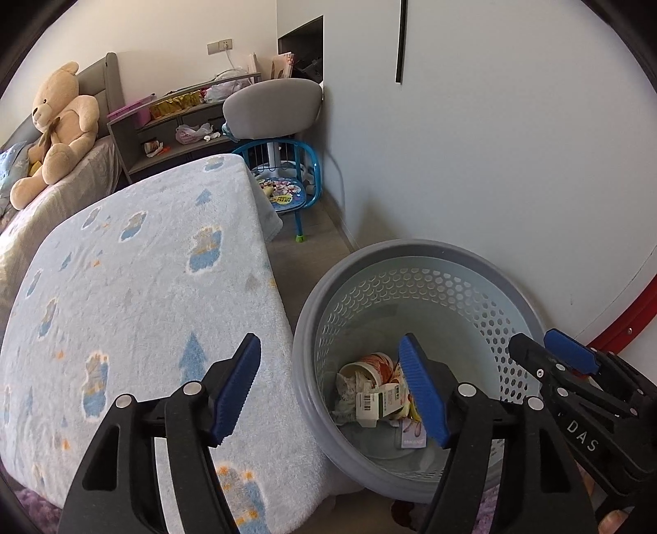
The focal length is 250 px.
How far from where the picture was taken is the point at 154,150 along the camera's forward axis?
1.023 m

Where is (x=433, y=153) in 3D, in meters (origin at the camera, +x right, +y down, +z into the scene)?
(0.187, -0.228, 0.387)

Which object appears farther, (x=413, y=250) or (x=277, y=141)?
(x=277, y=141)

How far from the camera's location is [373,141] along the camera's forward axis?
0.568 metres

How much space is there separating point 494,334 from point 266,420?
282mm

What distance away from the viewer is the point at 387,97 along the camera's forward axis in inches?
17.42

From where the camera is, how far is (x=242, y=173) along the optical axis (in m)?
0.439

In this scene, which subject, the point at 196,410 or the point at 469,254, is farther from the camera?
the point at 469,254

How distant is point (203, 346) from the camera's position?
0.710 feet

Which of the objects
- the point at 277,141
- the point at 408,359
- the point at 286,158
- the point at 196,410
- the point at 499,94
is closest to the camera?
the point at 196,410

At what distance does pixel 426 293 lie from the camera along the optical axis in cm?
32.2

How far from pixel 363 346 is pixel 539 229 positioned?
305mm

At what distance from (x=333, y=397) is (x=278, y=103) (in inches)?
34.13

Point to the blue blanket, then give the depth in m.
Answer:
(144,279), 0.269 m

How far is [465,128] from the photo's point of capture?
29.5 centimetres

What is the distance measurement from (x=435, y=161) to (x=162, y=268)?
0.469 metres

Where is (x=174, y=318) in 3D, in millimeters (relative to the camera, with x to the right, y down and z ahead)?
(-169, 41, 236)

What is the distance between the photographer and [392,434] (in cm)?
34.6
